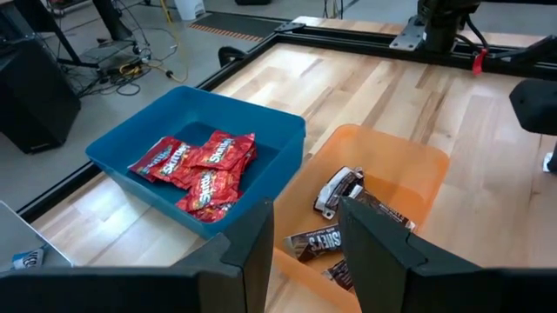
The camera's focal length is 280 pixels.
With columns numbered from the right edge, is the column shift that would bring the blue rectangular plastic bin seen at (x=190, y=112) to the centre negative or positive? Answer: Negative.
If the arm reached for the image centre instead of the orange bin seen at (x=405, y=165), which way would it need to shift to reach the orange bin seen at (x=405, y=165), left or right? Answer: Right.
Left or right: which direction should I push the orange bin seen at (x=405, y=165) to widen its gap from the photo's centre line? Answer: Right.
